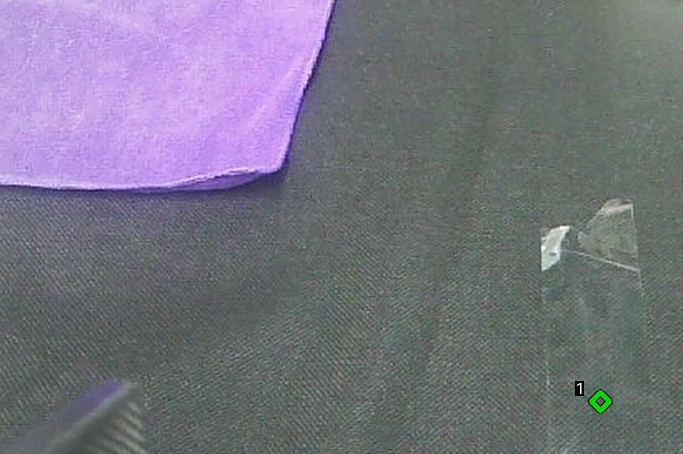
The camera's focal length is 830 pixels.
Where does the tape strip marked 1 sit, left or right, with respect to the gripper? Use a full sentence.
With the gripper as reference, the tape strip marked 1 sits to the right.
